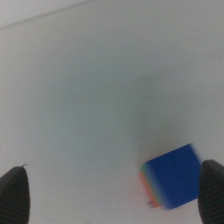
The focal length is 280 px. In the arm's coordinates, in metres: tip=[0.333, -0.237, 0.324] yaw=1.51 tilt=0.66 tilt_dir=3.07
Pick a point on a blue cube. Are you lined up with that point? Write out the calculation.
Blue cube: at (174, 181)
Going straight down, the gripper lands at: (109, 194)
Offset right in the picture ~ 0.063 m
Offset up in the picture ~ 0.009 m
Picture right, in the arm's axes = (cos(yaw), sin(yaw)) = (cos(1.51), sin(1.51)) = (0.061, 0.998)
Picture up, in the arm's axes = (-sin(yaw), cos(yaw)) = (-0.998, 0.061)
Move = offset right * picture right + offset up * picture up = 0.063 * (0.061, 0.998) + 0.009 * (-0.998, 0.061) = (-0.005, 0.063) m
Target = tip + move = (0.333, -0.237) + (-0.005, 0.063) = (0.328, -0.174) m
Distance to move = sqrt((-0.005)**2 + 0.063**2) = 0.063 m
Lined up (within 0.02 m)? 0.063 >= 0.02, so no
